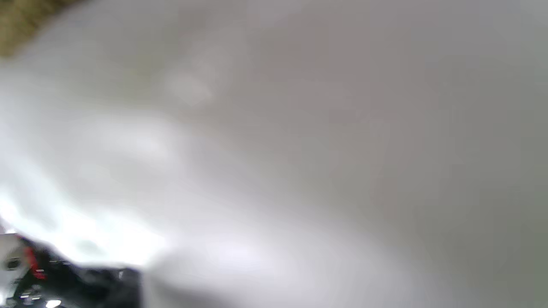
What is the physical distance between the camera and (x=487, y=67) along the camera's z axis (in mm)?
99

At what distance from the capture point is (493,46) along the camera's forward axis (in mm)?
93

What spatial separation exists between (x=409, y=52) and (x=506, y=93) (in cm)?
4.7

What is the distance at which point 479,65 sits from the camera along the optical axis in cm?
10.0

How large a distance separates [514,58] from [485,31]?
0.017 metres

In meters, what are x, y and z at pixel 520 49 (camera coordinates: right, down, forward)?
(0.100, -0.045, 0.090)

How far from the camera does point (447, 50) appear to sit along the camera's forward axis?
0.330ft

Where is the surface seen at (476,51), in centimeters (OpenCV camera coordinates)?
(8.7, -4.7, 9.7)

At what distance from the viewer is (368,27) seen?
0.347ft

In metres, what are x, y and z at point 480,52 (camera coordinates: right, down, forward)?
(0.089, -0.047, 0.097)

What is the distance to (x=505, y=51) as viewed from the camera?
0.093 m

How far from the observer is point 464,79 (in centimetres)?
10.7

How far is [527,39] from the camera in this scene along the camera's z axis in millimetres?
87

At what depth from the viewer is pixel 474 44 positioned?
0.312 ft
